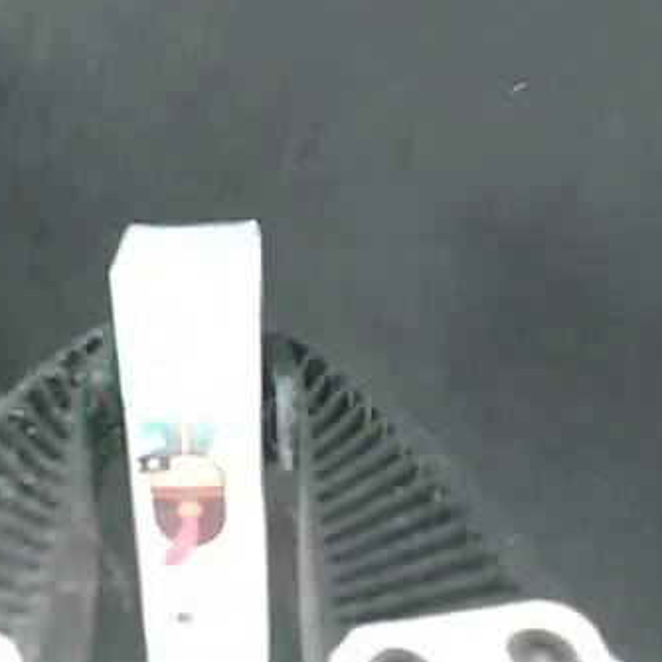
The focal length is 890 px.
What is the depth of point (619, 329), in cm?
26.3
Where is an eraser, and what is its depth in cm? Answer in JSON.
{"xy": [184, 279], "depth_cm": 11.8}
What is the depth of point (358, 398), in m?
0.118
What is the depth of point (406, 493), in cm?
9.9
